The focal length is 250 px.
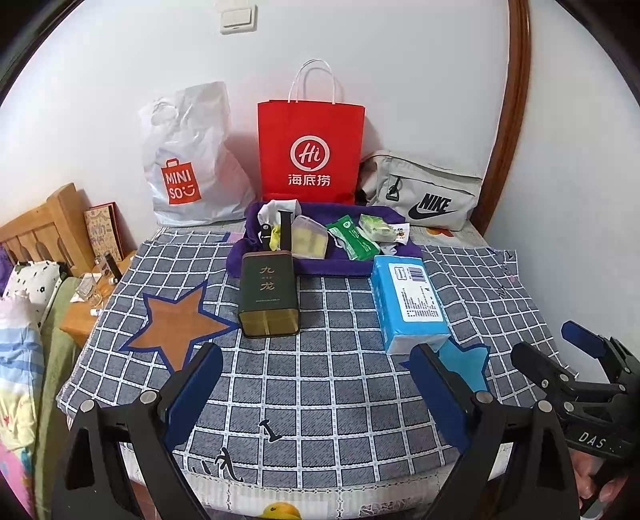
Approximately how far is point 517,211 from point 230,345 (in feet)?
2.788

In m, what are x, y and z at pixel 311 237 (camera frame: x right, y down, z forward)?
(-0.010, -0.079, 0.469)

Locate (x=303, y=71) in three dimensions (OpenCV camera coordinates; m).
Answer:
(-0.031, -0.506, 0.442)

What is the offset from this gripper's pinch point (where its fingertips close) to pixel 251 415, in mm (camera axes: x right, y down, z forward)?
(-77, 130, 124)

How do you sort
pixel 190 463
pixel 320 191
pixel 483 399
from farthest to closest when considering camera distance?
1. pixel 320 191
2. pixel 190 463
3. pixel 483 399

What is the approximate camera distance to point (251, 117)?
20.29 inches

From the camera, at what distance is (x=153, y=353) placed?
294 mm

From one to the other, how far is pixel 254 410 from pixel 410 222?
54.9 centimetres

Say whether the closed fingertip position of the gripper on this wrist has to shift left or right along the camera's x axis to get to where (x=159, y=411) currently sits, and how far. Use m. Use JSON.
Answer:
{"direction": "left", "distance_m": 0.052}

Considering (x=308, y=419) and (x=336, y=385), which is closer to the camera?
(x=308, y=419)

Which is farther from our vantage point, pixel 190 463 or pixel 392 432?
pixel 392 432

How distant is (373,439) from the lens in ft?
0.797

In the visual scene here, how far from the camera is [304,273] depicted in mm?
424

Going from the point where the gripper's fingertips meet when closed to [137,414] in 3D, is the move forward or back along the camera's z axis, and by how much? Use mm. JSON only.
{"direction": "back", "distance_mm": 76}

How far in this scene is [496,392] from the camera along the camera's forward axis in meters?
0.270

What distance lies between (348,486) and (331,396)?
0.119 m

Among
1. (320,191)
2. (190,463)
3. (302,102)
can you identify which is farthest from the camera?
(320,191)

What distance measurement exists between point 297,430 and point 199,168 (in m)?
0.472

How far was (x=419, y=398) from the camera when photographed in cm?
28.1

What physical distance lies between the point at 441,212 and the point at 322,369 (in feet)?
1.640

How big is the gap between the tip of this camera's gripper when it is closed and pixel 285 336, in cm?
22.3

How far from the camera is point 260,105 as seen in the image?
0.413 meters

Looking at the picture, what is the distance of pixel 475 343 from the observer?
12.97 inches

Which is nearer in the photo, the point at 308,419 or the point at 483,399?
the point at 483,399

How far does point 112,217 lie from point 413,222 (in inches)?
37.52

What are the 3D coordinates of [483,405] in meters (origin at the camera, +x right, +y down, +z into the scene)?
(0.057, 0.043, 0.061)

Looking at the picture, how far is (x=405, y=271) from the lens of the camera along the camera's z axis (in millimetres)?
373
